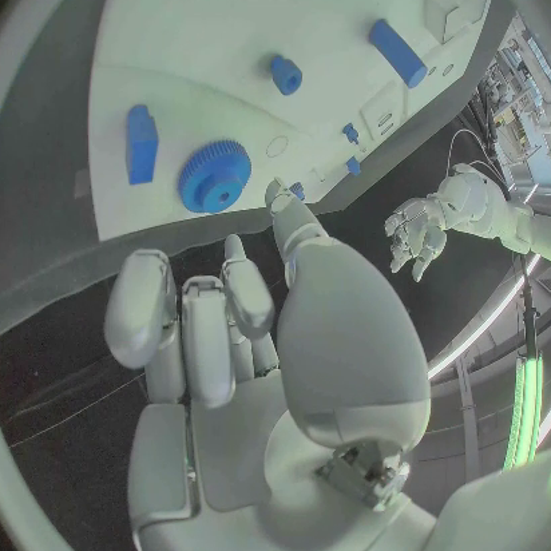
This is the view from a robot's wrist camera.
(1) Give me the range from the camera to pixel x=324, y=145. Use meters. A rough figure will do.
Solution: 0.19 m
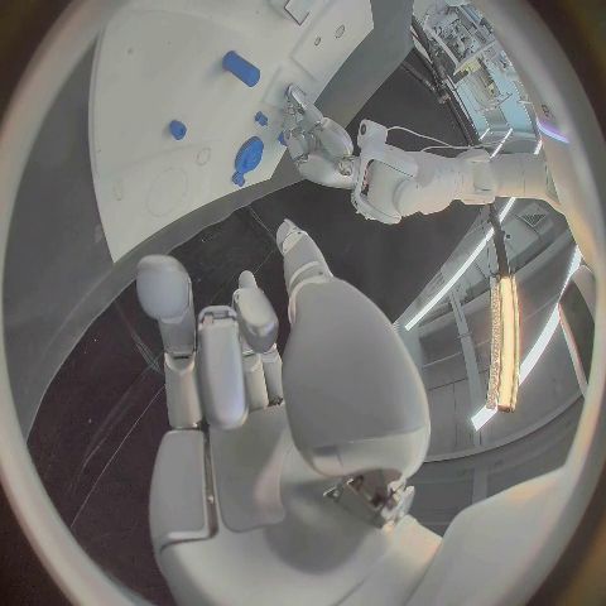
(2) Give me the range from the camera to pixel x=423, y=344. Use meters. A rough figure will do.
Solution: 2.59 m
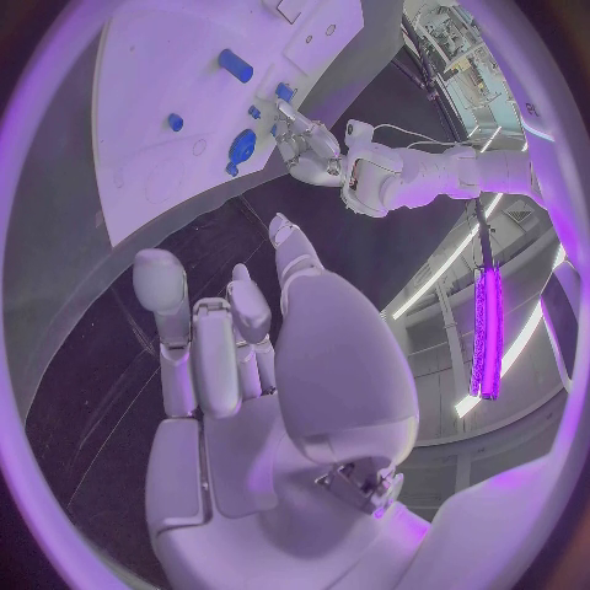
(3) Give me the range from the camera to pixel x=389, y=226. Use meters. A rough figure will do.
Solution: 1.00 m
